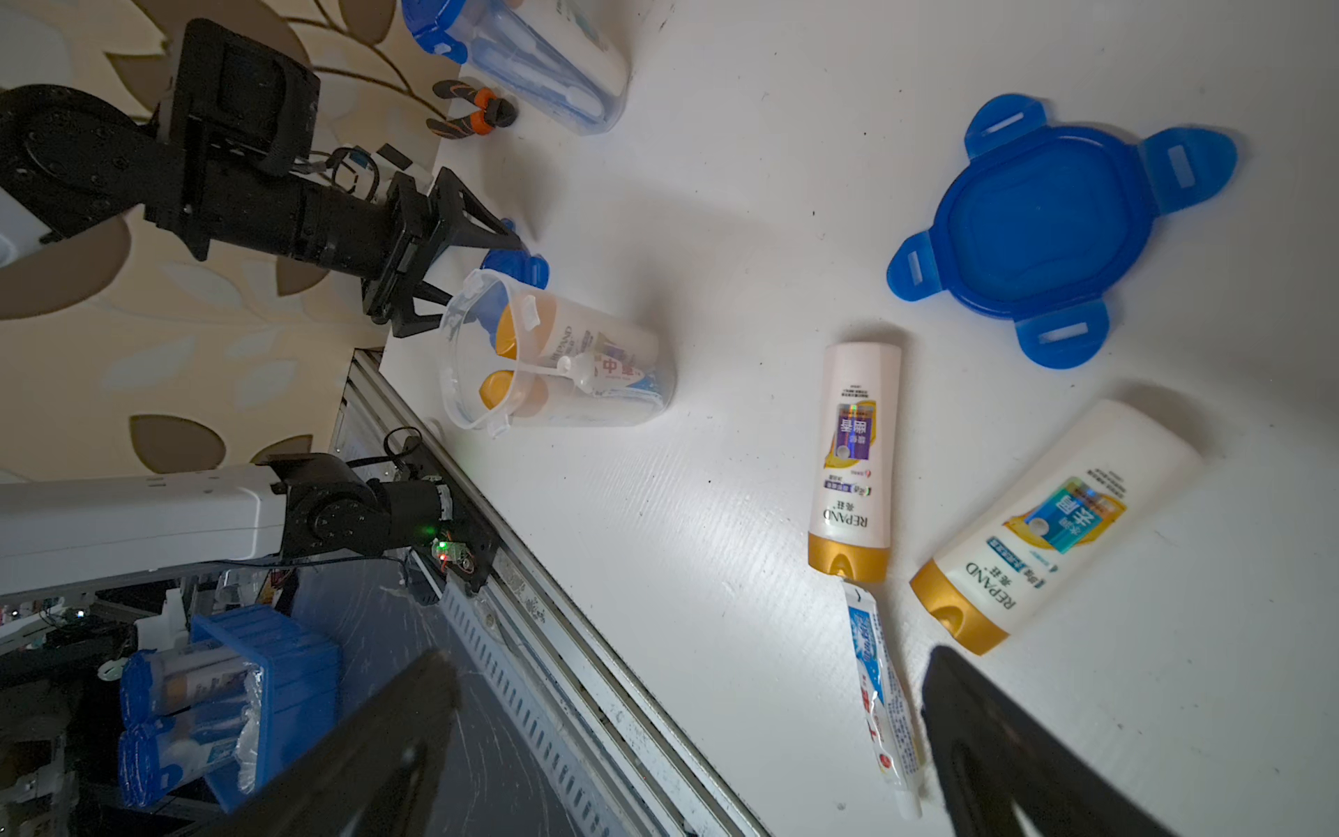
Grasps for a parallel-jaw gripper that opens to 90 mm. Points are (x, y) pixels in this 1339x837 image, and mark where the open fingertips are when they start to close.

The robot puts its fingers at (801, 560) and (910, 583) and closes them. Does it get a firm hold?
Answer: No

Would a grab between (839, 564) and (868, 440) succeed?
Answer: No

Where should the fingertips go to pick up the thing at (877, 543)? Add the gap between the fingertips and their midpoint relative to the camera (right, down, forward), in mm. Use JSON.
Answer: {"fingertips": [[805, 454], [918, 466]], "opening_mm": 60, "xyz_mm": [99, 26, 262]}

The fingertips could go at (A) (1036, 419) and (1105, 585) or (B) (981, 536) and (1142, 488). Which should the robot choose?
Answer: A

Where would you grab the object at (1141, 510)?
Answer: [[979, 478], [1107, 585]]

